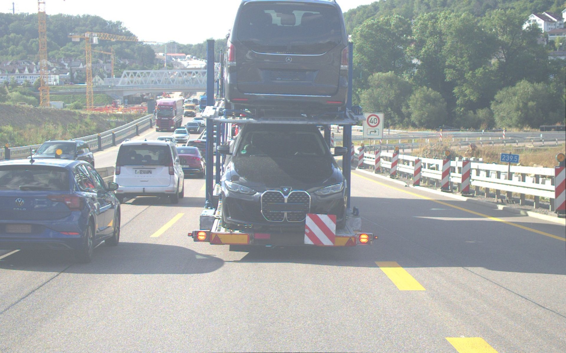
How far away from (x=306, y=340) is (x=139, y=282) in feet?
13.3

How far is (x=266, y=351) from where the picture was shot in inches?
309

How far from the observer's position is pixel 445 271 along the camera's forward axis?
43.6 feet

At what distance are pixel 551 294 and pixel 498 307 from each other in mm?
1239

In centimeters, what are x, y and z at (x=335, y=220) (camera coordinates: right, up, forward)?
(75, -65, 1386)

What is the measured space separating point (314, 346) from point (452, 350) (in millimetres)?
1095

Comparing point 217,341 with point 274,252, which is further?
point 274,252

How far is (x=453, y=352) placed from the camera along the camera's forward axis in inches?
311

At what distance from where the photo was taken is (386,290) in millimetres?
11411

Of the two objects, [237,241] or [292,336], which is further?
[237,241]

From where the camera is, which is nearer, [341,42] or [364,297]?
[364,297]

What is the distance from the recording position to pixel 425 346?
8107 millimetres

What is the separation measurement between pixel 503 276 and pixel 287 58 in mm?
4372

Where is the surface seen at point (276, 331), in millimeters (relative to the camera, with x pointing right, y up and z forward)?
(-42, -1379, 8833)

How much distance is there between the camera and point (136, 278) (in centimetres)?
1255

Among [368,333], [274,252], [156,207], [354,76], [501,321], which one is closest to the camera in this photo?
[368,333]

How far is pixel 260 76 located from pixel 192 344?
22.9ft

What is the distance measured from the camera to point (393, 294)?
36.6ft

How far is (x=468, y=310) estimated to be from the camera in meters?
10.0

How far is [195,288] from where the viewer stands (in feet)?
38.0

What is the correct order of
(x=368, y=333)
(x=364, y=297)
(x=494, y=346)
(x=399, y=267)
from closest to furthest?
(x=494, y=346)
(x=368, y=333)
(x=364, y=297)
(x=399, y=267)

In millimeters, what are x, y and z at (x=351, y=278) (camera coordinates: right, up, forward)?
(886, -1312, 12662)

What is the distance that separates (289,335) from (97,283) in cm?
403
